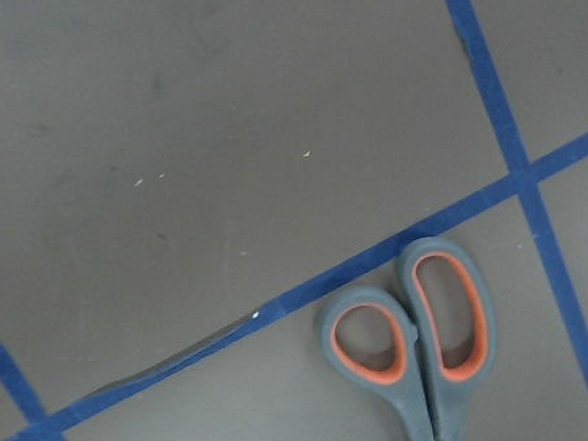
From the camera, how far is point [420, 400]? ~27.8cm
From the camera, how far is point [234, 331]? ~26.7cm
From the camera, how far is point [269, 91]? ~25.2cm
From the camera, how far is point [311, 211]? ~26.4cm
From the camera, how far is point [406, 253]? ~26.9cm
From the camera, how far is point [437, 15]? ~25.8cm
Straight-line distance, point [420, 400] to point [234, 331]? ~9.1cm
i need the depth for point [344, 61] ~25.5cm
